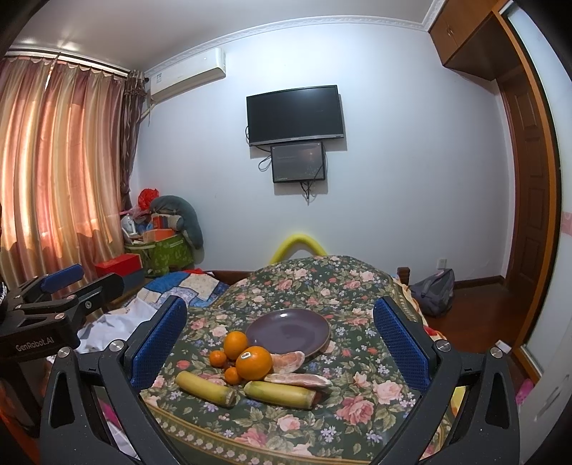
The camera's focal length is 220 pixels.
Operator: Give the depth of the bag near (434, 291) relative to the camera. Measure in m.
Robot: 1.25
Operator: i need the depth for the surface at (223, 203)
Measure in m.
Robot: 1.84
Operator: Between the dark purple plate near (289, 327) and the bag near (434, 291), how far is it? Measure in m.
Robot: 1.31
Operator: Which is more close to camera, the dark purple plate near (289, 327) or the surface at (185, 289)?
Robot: dark purple plate near (289, 327)
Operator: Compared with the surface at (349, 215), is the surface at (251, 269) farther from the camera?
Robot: yes
